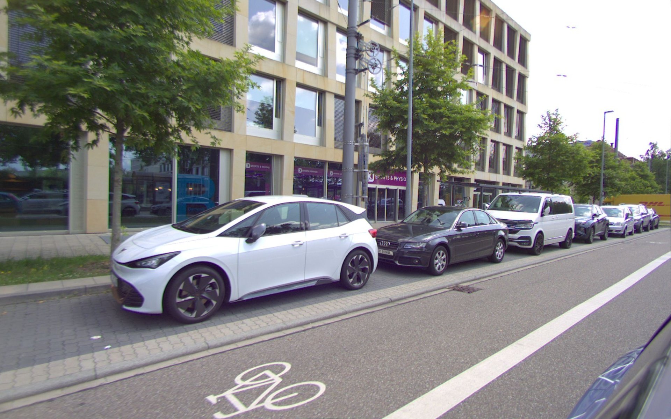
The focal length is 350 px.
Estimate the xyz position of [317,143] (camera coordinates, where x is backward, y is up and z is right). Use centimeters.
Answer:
(-1918, 332, -74)

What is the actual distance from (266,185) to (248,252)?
1288cm

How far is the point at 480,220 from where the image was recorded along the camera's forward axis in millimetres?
9446

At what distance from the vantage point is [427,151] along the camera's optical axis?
14594mm

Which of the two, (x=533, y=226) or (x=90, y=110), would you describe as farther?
(x=533, y=226)

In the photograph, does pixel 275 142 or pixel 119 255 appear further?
pixel 275 142

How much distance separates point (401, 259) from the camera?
288 inches

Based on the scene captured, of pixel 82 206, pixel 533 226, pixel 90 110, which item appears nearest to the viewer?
pixel 90 110

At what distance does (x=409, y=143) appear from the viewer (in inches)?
554

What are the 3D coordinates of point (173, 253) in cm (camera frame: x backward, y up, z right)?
(-411, -55, -187)

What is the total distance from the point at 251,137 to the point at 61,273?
10310mm

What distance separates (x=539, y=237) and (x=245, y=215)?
9692mm

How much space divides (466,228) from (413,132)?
6965 millimetres

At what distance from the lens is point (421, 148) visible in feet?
49.0

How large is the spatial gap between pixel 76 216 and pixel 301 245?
11129 millimetres

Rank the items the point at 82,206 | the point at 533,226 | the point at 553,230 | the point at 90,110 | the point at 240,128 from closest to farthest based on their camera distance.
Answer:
the point at 90,110
the point at 533,226
the point at 553,230
the point at 82,206
the point at 240,128

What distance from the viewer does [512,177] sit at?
114 ft

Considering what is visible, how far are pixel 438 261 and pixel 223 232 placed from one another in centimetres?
469

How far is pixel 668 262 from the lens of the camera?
9484 mm

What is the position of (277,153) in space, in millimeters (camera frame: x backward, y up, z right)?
(-17140, 2489, -2639)

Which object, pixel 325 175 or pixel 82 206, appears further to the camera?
pixel 325 175

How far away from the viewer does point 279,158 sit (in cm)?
1764

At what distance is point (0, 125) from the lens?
36.0 feet
